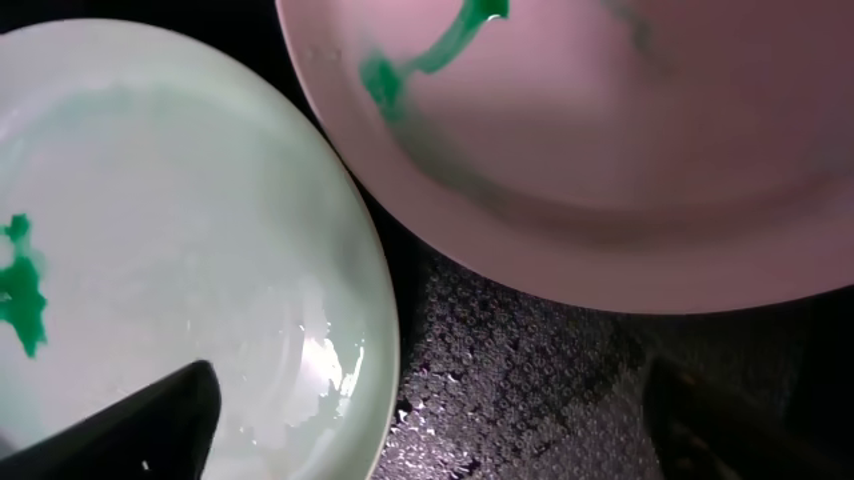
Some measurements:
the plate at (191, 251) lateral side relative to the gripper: left
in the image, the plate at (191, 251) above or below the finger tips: above
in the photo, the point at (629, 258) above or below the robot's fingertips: above
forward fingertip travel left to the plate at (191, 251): 2.6 inches
